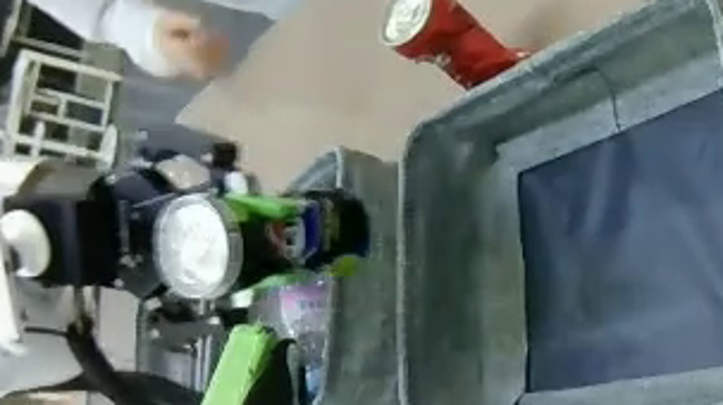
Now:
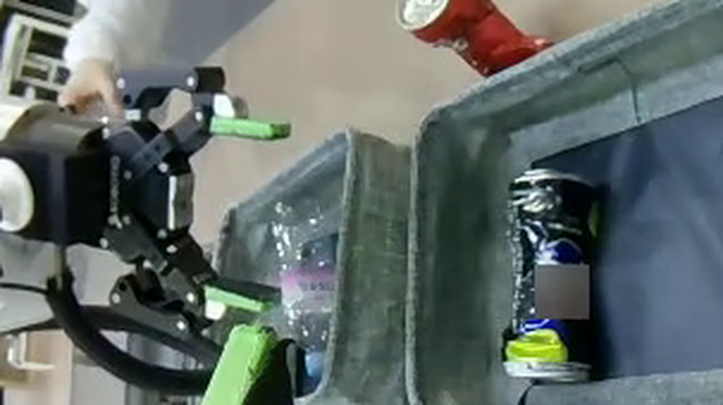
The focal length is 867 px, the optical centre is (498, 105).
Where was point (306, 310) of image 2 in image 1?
[306, 328]
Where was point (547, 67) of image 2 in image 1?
[525, 78]
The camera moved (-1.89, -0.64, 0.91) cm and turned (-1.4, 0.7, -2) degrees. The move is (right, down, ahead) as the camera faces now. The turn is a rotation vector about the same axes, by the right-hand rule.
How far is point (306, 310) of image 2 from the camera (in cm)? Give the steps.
Same point in image 1: (306, 328)
Lens distortion: too large to triangulate
Depth ≈ 75.0 cm
